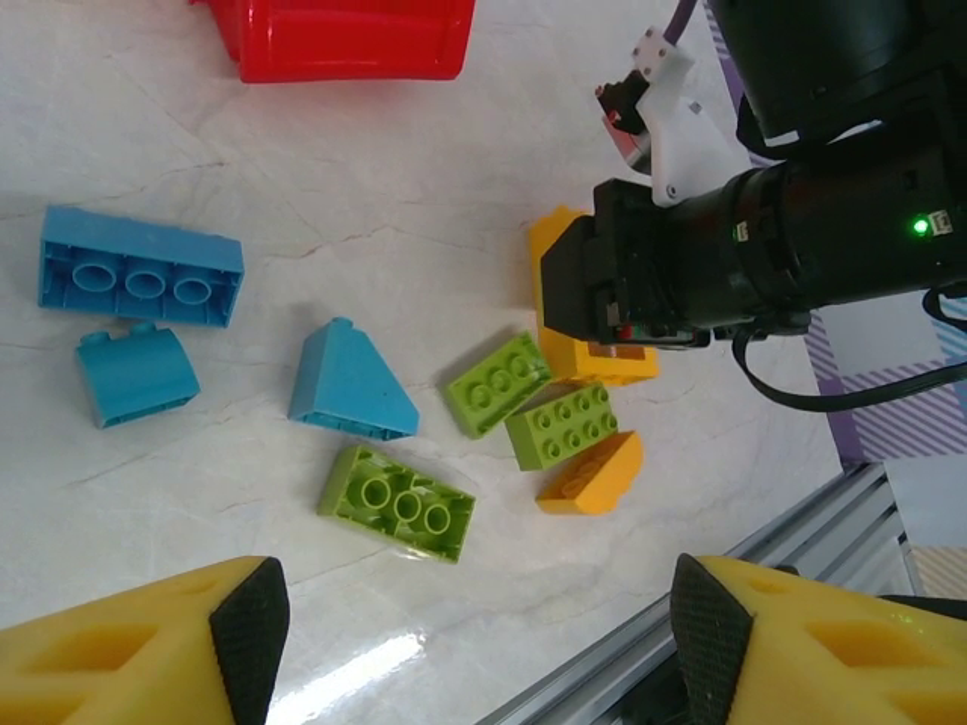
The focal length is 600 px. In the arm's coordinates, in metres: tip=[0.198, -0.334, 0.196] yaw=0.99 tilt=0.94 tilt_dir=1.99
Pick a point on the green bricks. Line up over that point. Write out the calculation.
Green bricks: at (398, 503)
Spot straight below the gripper: (207, 562)
Offset right in the image ≈ 0.075 m
Offset up in the image ≈ 0.024 m
Image right, in the arm's axes = (cos(yaw), sin(yaw)) = (cos(0.99), sin(0.99)) = (0.549, 0.836)
Image up, in the arm's axes = (-sin(yaw), cos(yaw)) = (-0.836, 0.549)
Move = offset right × image right + offset up × image up = 0.075 × (0.549, 0.836) + 0.024 × (-0.836, 0.549) = (0.021, 0.076) m
New position = tip + move = (0.198, -0.334) + (0.021, 0.076) = (0.219, -0.258) m
Distance to move = √(0.021² + 0.076²) = 0.079 m
Lined up to begin with (within 0.02 m)? 0.079 ≥ 0.02, so no
